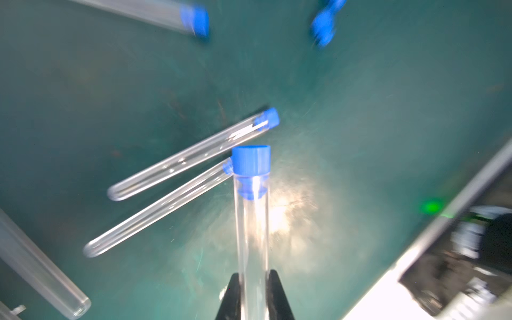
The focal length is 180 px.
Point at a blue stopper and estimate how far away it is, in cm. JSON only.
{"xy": [322, 26], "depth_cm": 16.3}
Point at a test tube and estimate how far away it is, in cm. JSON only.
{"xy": [248, 129], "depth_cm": 16.8}
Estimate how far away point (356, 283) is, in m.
0.202
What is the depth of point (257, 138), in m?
0.170
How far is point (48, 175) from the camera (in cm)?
15.6
